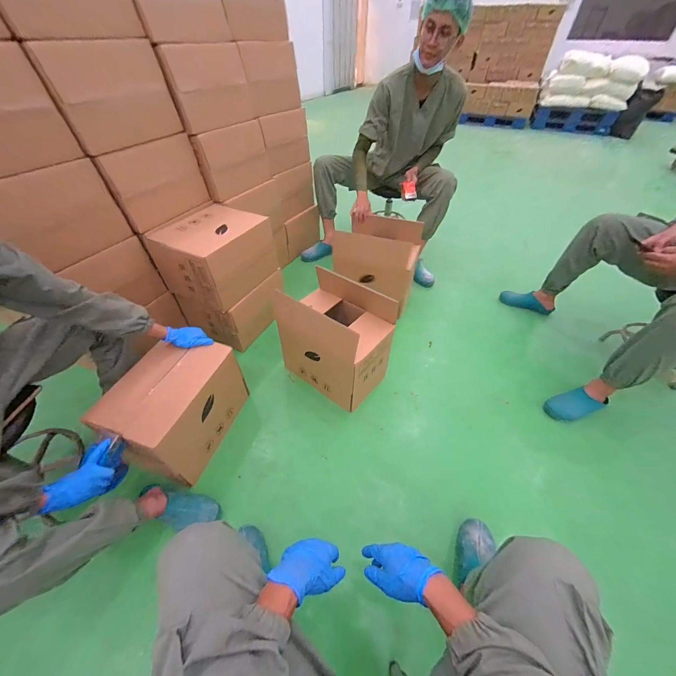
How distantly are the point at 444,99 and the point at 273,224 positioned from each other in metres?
1.047

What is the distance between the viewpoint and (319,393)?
1.161 m

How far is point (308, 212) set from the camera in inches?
72.26

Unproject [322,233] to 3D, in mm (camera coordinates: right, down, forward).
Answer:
(-110, -729, 1999)

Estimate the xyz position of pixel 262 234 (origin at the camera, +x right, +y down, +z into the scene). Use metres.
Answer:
(-0.311, -0.427, 1.183)

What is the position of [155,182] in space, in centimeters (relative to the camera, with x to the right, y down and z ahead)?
(-69.7, -59.1, 109.1)

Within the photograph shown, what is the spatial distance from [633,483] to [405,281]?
1.390 meters

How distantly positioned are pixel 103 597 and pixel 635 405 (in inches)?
80.40

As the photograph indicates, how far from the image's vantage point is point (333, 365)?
1.000 metres

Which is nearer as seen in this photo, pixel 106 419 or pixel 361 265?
pixel 106 419

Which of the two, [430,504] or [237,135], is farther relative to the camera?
[237,135]

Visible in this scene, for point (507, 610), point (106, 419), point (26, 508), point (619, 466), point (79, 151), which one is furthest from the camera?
point (619, 466)

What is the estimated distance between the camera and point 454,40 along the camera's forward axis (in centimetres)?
116.3

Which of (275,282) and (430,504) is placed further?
(275,282)

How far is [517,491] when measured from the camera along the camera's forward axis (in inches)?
43.84

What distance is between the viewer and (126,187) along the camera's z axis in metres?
1.012

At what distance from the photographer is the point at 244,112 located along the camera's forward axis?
128.3 centimetres

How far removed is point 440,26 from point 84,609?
2.278m

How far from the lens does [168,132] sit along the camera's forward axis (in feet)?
3.499

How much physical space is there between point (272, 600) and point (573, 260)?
1647 mm

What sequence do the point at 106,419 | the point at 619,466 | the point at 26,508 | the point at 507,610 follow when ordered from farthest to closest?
1. the point at 619,466
2. the point at 106,419
3. the point at 26,508
4. the point at 507,610

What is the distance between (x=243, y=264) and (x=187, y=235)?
0.750 feet

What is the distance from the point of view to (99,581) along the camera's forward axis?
33.84 inches
